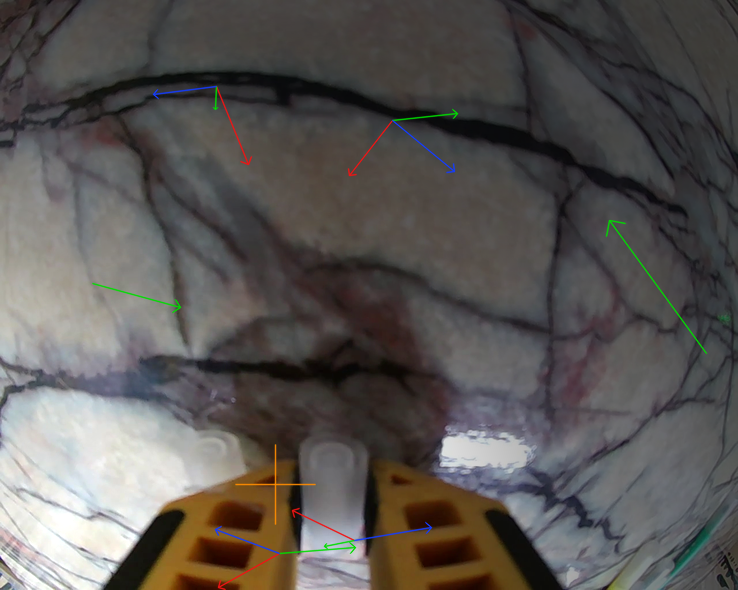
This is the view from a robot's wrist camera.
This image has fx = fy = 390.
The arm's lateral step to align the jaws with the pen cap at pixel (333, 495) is 0.004 metres right.
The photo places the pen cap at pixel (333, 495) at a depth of 0.076 metres.
